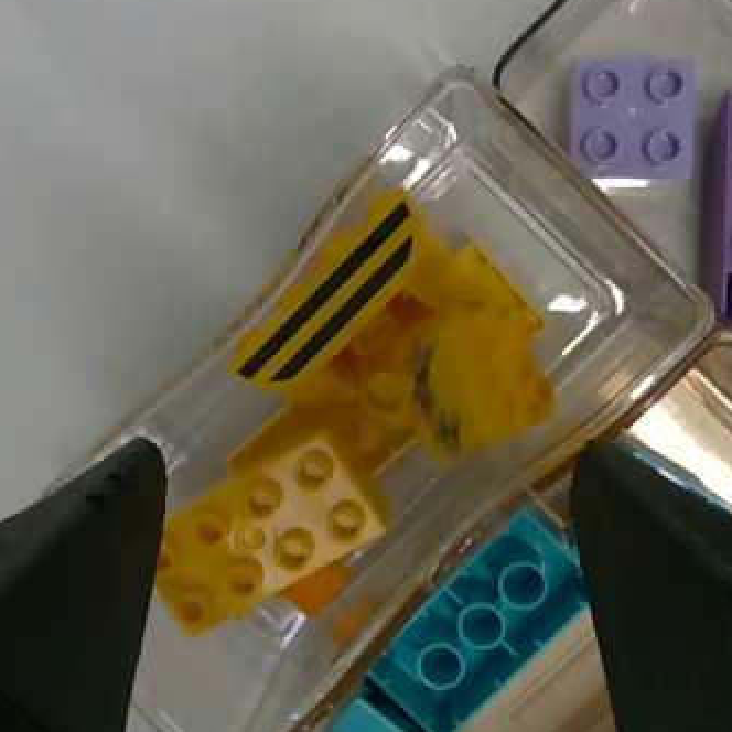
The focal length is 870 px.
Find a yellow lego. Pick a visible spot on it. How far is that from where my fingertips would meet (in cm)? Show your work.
Where the fingertips would meet: pixel (367, 462), depth ≈ 14.9 cm
Yellow lego: pixel (287, 517), depth ≈ 22.8 cm
Ahead = object depth - fingertip depth = 22.8 - 14.9 = 7.9 cm
Right of the fingertips ≈ -2.2 cm
Down from the fingertips ≈ 2.7 cm
Straight-line distance = sqrt(ahead^2 + right^2 + down^2) = sqrt(7.9^2 + (-2.2)^2 + 2.7^2) = 8.6 cm
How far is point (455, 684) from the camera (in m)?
0.236
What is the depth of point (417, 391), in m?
0.233
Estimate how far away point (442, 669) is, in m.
0.238
